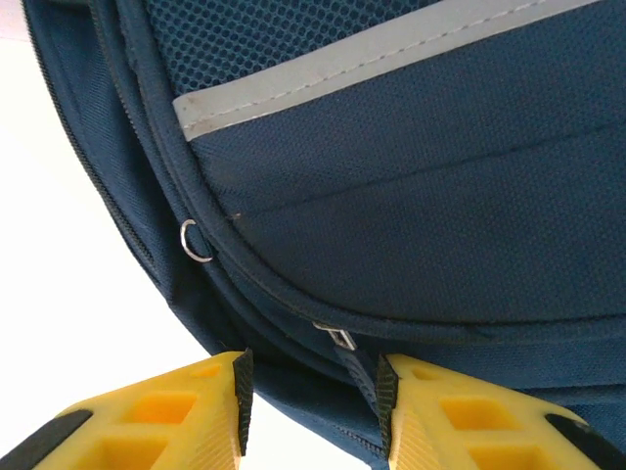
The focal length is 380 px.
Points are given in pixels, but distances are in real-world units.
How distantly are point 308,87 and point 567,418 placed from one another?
73mm

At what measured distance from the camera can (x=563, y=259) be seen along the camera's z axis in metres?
0.073

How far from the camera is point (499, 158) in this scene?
0.072 metres

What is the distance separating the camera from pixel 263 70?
7.6 centimetres

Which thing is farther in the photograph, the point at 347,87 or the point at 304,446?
the point at 304,446

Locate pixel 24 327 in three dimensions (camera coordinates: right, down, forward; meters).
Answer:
(-0.125, 0.041, 0.167)

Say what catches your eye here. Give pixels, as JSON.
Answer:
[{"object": "small metal ring", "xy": [194, 242]}]

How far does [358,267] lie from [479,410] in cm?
3.5

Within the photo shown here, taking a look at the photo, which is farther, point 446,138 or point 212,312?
point 212,312

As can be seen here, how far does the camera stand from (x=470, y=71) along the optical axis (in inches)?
2.71

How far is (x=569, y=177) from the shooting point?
0.229 feet

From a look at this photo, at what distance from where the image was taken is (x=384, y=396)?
0.087 metres

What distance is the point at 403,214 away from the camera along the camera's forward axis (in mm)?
78

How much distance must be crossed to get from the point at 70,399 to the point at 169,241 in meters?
0.123

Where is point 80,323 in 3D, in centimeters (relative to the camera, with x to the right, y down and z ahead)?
(-10.1, 4.0, 16.8)

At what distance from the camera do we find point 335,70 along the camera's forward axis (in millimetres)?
73

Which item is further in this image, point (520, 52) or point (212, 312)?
point (212, 312)

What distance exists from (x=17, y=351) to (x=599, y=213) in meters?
0.214
